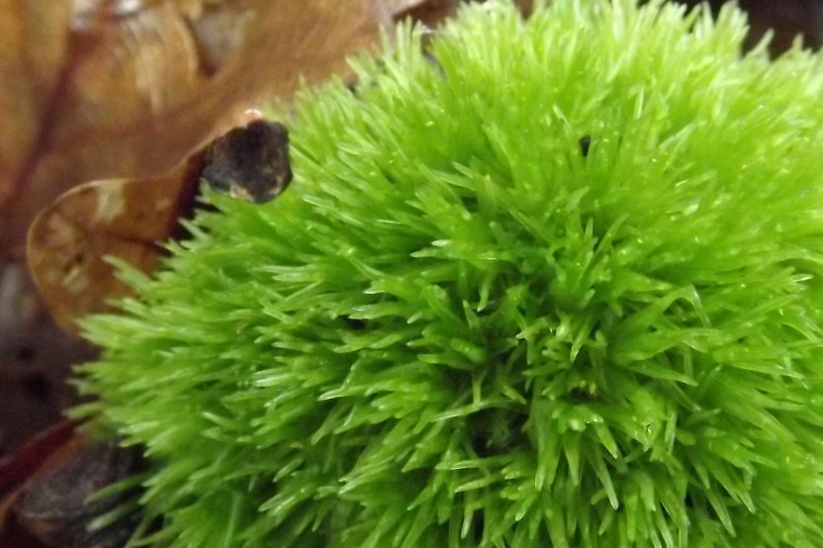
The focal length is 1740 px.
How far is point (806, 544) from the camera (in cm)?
10.9
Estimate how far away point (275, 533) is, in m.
0.114
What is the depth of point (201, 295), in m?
0.114
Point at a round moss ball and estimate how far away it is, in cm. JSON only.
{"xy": [577, 428], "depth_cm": 10.6}
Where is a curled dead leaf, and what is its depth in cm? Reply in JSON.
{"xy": [141, 220], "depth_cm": 12.3}
